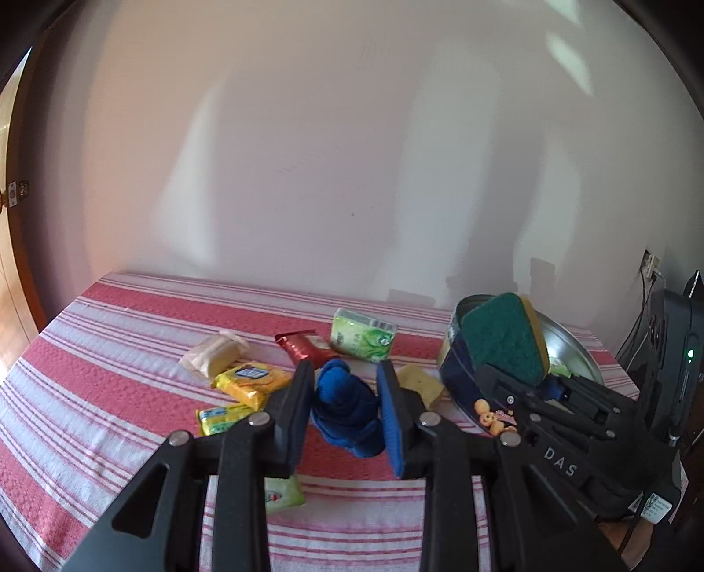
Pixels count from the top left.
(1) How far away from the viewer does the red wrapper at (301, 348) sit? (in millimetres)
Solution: 264
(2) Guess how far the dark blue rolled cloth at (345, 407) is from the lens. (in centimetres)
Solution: 10.7
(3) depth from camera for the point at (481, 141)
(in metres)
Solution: 0.331
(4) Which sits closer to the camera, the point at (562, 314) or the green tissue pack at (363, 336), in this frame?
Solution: green tissue pack at (363, 336)
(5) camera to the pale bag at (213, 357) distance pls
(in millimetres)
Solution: 220
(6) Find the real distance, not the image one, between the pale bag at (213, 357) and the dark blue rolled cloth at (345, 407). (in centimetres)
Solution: 16.5
